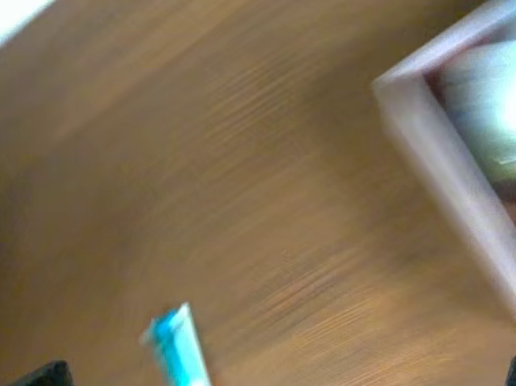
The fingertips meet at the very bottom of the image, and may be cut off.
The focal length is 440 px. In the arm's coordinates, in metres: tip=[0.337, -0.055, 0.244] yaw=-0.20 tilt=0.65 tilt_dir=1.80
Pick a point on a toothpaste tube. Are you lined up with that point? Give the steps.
Toothpaste tube: pixel (170, 335)
Spot straight below the gripper: (391, 312)
Offset right in the image ≈ -0.187 m
Offset up in the image ≈ -0.026 m
Image right, in the arm's axes = (cos(yaw), sin(yaw)) = (cos(-0.20), sin(-0.20)) = (0.980, -0.199)
Image up, in the arm's axes = (-sin(yaw), cos(yaw)) = (0.199, 0.980)
Move = offset right × image right + offset up × image up = -0.187 × (0.980, -0.199) + (-0.026) × (0.199, 0.980) = (-0.188, 0.012) m
New position = tip + move = (0.337, -0.055) + (-0.188, 0.012) = (0.149, -0.043) m
Distance to move = √((-0.188)² + 0.012²) = 0.188 m
Lined up (within 0.02 m)? 0.188 ≥ 0.02, so no
